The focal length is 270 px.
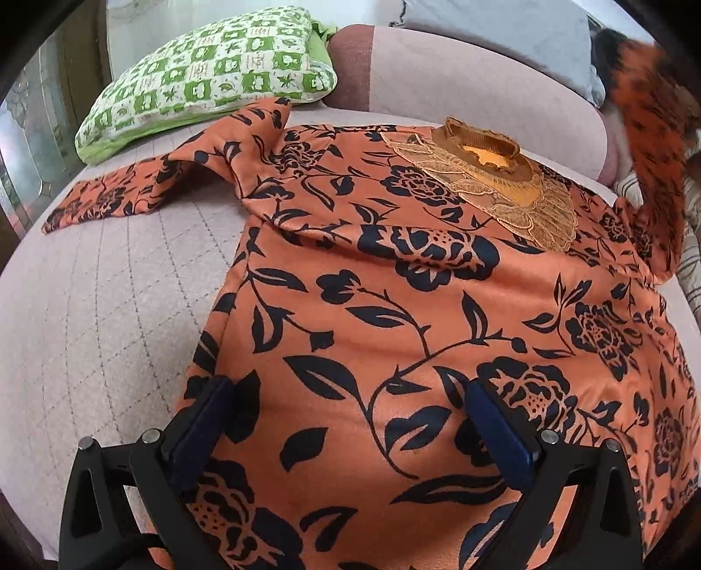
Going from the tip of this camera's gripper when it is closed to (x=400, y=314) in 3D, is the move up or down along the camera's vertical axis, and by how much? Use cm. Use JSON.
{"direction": "up", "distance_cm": 2.7}

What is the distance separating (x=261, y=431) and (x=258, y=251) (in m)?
0.099

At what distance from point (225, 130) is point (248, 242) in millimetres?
115

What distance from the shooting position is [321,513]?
0.259ft

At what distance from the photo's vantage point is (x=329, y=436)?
0.322 ft

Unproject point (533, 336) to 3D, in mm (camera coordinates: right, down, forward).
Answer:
(109, 21, 129)

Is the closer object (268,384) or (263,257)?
(268,384)

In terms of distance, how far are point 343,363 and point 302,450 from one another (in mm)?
41

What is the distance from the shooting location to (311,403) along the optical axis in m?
0.105

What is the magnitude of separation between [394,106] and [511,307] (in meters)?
0.465

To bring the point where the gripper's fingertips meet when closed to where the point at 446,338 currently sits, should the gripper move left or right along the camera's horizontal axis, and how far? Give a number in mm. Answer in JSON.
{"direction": "right", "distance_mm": 49}

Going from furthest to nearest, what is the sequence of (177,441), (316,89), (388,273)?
(316,89)
(388,273)
(177,441)

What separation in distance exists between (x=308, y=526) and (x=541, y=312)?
170 mm

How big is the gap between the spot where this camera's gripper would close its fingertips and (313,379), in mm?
25

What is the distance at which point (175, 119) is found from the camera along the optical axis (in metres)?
0.321

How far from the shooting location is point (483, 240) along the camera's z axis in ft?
0.455

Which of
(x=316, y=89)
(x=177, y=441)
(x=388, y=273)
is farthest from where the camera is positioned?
(x=316, y=89)

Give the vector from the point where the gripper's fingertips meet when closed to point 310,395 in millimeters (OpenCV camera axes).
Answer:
(-15, 5, -24)

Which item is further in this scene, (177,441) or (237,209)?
(237,209)

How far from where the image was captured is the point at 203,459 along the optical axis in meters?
0.073

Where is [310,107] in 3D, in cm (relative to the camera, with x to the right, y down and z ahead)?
(-6.5, -35.1, 40.2)

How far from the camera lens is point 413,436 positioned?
3.88 inches

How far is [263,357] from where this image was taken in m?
0.116

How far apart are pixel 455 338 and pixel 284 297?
0.089 meters

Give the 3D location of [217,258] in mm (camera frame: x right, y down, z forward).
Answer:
(-84, -26, 161)

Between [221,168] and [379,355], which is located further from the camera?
[221,168]

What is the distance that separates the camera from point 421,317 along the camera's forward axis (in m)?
0.132
